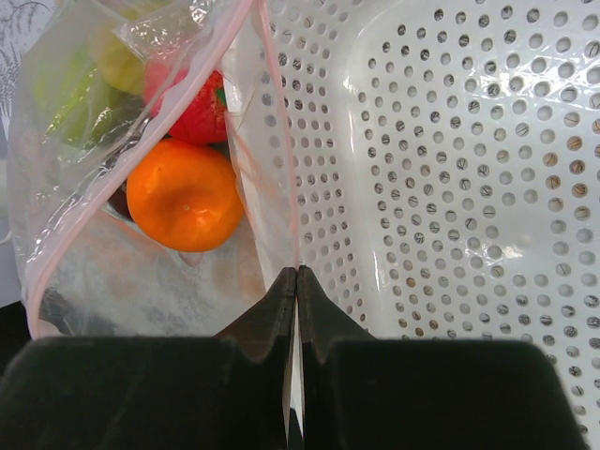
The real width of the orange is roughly 77 mm.
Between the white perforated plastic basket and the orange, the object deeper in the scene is the orange.
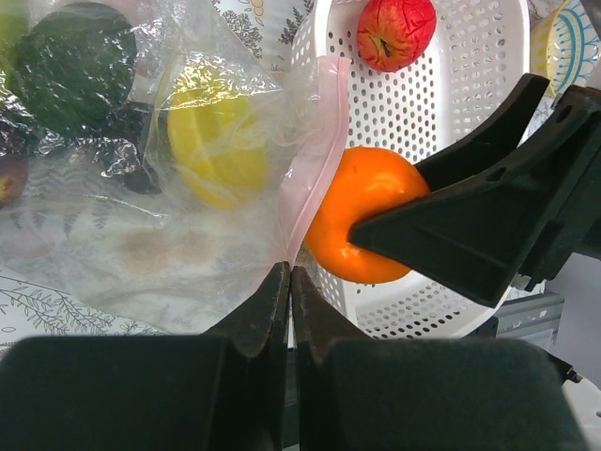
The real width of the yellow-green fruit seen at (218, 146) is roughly 62 mm.
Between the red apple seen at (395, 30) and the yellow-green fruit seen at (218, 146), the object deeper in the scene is the red apple.
